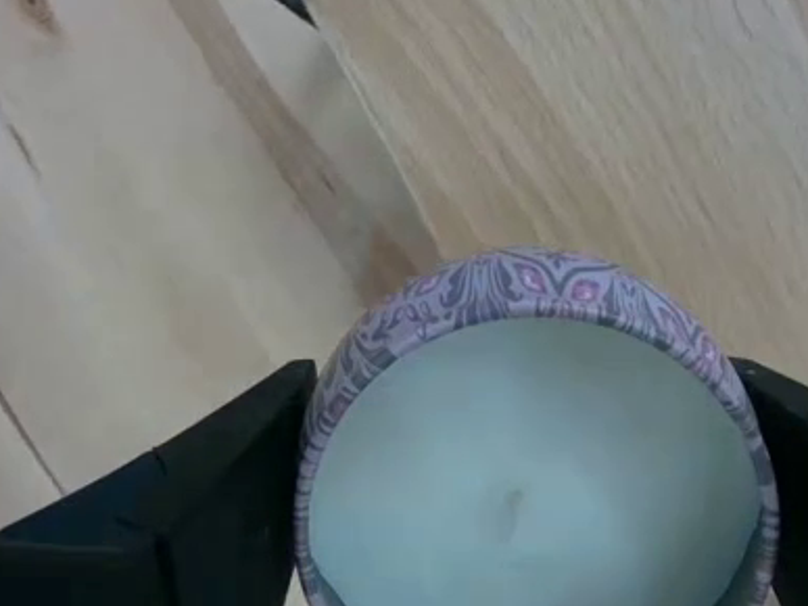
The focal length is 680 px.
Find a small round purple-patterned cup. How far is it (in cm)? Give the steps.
Pixel: (537, 515)
Endpoints: (303, 455), (764, 452)
Apparent size = √((764 − 303)² + (455 − 452)²) = 461 px
Physical size ≈ 5.6 cm
Distance = focal length × physical size ÷ apparent size = 680 × 5.6 ÷ 461 = 8.3 cm
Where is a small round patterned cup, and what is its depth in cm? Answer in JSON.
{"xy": [518, 283], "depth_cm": 8.0}
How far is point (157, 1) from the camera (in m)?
0.192
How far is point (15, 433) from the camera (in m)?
0.217
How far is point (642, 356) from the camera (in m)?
0.083
